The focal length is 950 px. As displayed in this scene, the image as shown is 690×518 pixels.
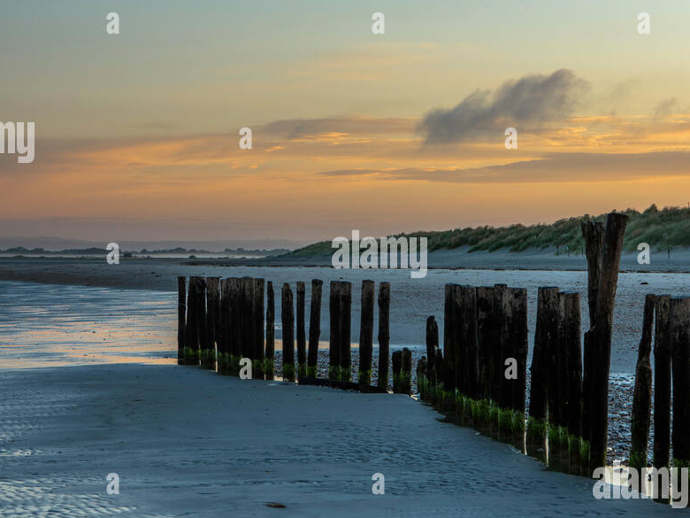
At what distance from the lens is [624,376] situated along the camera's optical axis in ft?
50.5

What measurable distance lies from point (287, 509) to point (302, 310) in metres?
8.96

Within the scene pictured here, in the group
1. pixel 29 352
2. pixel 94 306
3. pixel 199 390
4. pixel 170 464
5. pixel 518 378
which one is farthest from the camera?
pixel 94 306

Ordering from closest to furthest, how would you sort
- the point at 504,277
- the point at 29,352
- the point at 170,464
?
the point at 170,464
the point at 29,352
the point at 504,277

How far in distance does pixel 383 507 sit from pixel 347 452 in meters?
2.23

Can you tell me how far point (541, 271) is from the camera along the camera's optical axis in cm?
5457

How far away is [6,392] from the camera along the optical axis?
13.7 meters

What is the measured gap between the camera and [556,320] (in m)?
9.91

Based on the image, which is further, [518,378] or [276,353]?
[276,353]

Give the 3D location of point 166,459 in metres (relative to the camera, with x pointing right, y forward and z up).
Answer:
(-1.72, 9.13, -1.93)

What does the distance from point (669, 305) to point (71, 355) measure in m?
13.0

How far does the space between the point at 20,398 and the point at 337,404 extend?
440 centimetres

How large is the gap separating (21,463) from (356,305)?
2320 centimetres

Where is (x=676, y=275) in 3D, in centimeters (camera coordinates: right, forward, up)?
(1453, 4100, -73)

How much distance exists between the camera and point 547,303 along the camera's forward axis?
10.1 meters

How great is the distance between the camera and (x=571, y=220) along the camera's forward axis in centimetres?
7793

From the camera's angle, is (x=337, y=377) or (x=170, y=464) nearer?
(x=170, y=464)

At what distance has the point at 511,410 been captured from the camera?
10.7 m

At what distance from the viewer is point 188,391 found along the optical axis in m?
13.7

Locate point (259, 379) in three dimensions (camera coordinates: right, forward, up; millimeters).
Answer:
(-1414, 15691, -1999)

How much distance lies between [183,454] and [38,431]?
2.29 meters

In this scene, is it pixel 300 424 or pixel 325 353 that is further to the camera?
pixel 325 353

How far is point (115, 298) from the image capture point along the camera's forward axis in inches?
1520
